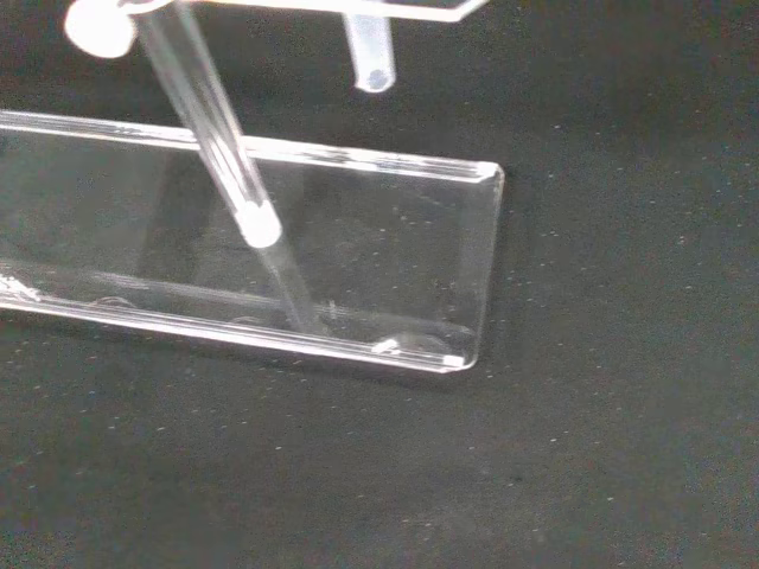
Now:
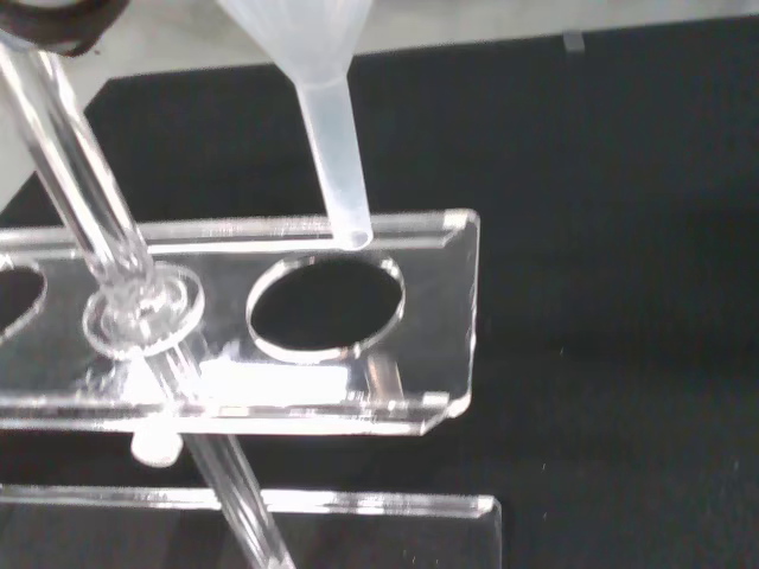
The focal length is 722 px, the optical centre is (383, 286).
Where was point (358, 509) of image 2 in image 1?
[349, 164]
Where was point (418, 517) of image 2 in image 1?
[413, 177]
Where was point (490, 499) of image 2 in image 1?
[493, 166]
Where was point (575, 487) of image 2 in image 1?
[588, 159]
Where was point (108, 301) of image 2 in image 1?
out of view
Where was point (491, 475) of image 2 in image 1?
[498, 141]
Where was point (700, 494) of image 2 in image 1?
[723, 176]
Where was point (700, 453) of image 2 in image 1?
[733, 133]
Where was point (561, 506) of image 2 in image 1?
[569, 177]
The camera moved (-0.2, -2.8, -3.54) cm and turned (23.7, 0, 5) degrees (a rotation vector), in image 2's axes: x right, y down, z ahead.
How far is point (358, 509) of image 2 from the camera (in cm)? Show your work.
Match in image 1: (349, 164)
Lens distortion: small
Corrected for the turn = (349, 164) rotated by (-23.7, 0, -5) degrees = (351, 471)
Shift in y = 471 − 509 = -38 px
Pixels from centre = 471 − 286 = 185 px
Depth = (focal length × move down − pixels from centre × move ahead) ÷ shift = (722 × (-2.8) − 185 × (-3.54)) ÷ (-38) = (-2021.6 − (-654.9)) ÷ (-38) = -1366.7 ÷ (-38) = 36.0 cm
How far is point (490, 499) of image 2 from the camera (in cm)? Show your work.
Match in image 1: (493, 166)
Lens distortion: small
Corrected for the turn = (493, 166) rotated by (-23.7, 0, -5) degrees = (497, 460)
Shift in y = 460 − 499 = -39 px
Pixels from centre = 460 − 286 = 174 px
Depth = (focal length × move down − pixels from centre × move ahead) ÷ shift = (722 × (-2.8) − 174 × (-3.54)) ÷ (-39) = (-2021.6 − (-615.96)) ÷ (-39) = -1405.64 ÷ (-39) = 36.0 cm
